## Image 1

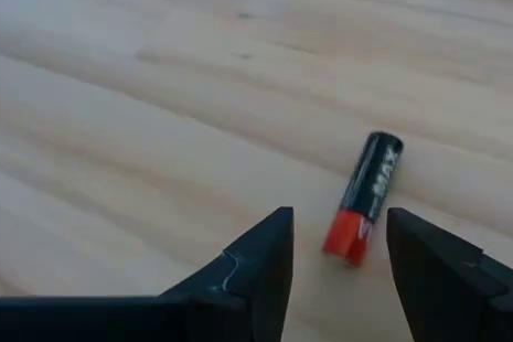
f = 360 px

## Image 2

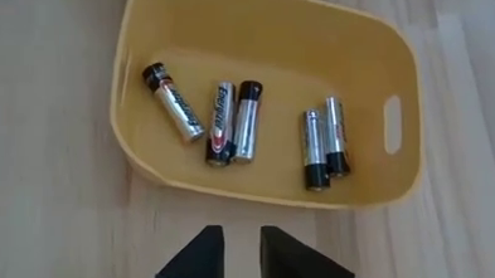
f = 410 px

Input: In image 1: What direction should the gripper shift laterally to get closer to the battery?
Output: right
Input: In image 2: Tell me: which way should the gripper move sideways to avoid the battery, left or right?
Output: right
